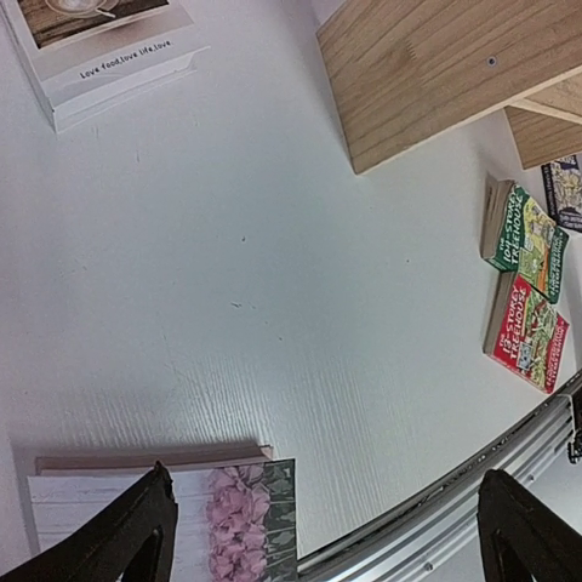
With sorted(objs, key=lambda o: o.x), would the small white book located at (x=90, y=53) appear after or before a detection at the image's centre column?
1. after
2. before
2

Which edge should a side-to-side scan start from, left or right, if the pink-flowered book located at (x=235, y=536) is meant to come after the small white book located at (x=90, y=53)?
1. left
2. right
1

